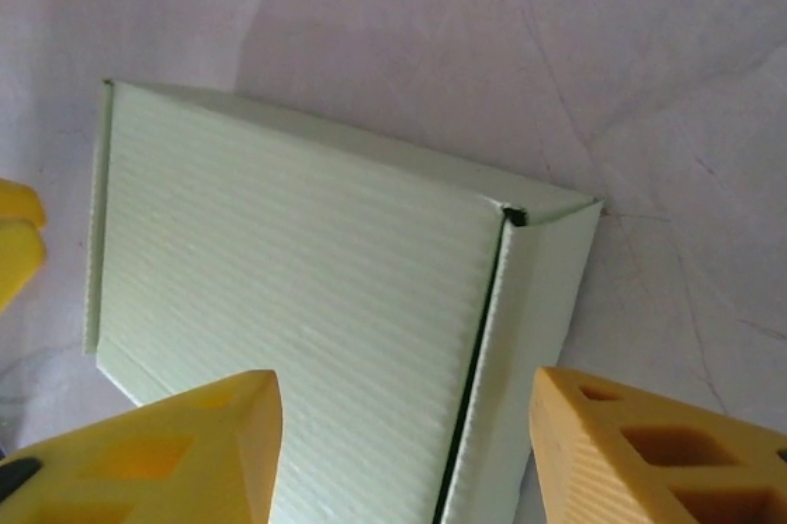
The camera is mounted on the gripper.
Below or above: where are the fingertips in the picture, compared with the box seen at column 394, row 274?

below

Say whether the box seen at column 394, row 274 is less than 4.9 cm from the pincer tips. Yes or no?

yes

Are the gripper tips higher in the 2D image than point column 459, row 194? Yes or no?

no

